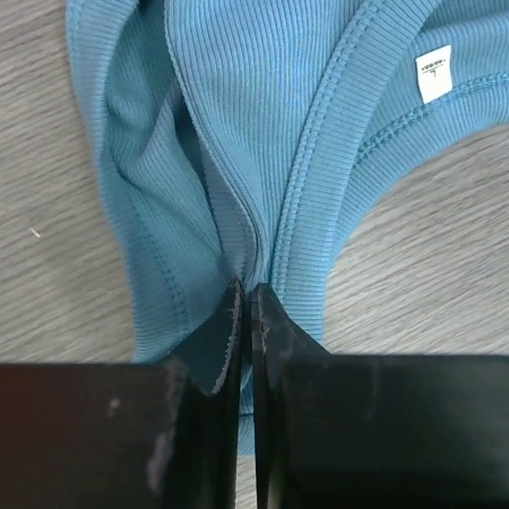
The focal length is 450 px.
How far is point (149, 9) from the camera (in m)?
0.134
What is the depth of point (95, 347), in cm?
15.5
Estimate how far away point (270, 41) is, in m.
0.125
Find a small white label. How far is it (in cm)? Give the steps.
Position in the image: (436, 75)
Edges: (433, 51), (435, 98)
Span in the image = sqrt((435 - 433)^2 + (98 - 51)^2) = 47 px
Actual span: about 1.5 cm
Depth = focal length * actual span / span in the image = 450 * 1.5 / 47 = 14.4 cm
